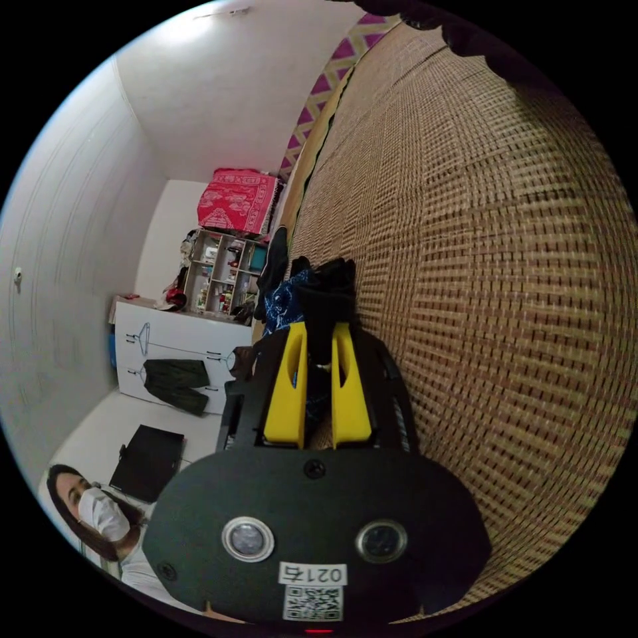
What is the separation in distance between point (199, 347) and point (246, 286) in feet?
3.801

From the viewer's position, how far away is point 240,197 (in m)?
2.113

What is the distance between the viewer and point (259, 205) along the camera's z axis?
7.191ft

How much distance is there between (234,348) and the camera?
2.415 m

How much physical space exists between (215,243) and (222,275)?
1.709ft

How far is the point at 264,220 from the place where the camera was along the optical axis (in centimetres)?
226.8

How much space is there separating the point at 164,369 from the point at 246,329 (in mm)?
1371

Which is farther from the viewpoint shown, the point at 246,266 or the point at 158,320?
the point at 246,266

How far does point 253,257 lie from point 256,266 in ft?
0.460

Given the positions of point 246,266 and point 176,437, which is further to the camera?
point 246,266

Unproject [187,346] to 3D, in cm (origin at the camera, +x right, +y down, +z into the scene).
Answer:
(-178.8, 31.2, 216.9)

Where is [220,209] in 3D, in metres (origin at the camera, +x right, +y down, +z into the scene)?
(-1.382, -1.586, 2.116)

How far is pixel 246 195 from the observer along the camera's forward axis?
6.956 ft

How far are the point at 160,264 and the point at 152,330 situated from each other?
112.2 cm

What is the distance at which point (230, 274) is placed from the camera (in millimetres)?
2601

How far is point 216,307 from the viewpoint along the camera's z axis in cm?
272.8

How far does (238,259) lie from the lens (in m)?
2.607

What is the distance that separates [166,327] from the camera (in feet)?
6.542

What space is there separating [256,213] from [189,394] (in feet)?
8.907

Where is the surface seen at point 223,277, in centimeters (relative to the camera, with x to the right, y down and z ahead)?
(-147.8, -70.6, 262.5)

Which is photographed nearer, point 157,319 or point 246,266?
point 157,319
